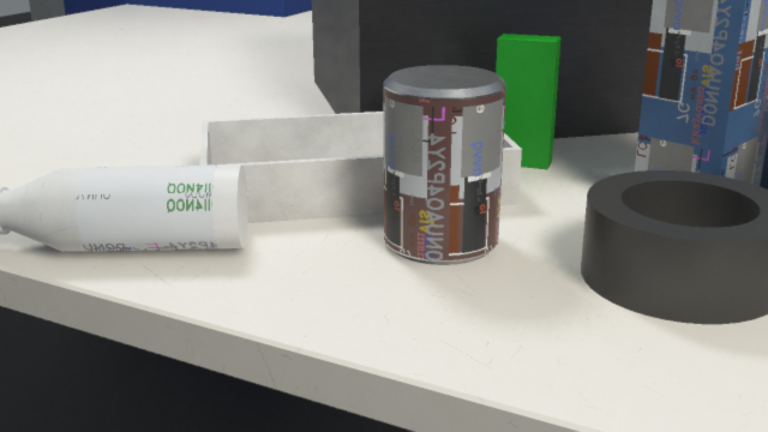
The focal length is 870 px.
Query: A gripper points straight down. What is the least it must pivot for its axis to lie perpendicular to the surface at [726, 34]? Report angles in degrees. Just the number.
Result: 90
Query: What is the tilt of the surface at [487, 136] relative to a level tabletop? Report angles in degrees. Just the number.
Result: 90
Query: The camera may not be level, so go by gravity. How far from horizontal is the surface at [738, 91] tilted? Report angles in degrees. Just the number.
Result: 90
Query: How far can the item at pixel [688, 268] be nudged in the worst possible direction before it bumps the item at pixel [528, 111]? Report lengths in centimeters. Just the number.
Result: 14.7
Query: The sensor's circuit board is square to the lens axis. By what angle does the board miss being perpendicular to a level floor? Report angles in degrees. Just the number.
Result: 22
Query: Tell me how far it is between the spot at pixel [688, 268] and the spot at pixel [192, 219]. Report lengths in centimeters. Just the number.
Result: 28.6
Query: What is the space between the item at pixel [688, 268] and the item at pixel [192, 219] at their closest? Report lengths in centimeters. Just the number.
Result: 20.8
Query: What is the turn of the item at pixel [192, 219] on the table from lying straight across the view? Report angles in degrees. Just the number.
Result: 2
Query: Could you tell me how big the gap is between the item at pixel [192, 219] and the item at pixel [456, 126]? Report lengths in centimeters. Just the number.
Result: 9.0
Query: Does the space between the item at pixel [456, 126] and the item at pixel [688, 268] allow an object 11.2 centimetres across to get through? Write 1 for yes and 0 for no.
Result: 0
